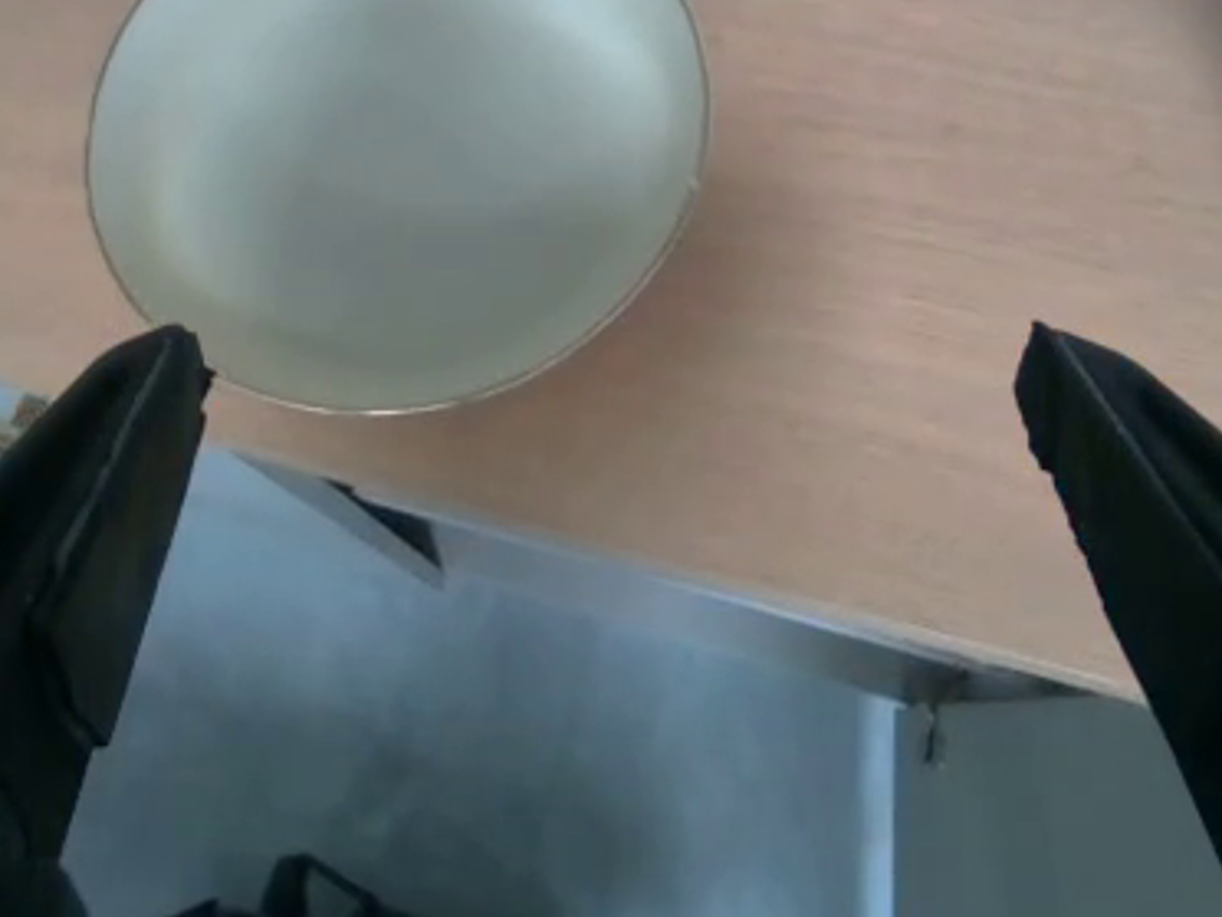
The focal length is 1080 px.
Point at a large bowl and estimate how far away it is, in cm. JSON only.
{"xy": [290, 103], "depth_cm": 25.7}
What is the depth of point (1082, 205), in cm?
23.9
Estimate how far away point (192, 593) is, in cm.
96.1
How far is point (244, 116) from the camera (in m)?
0.254
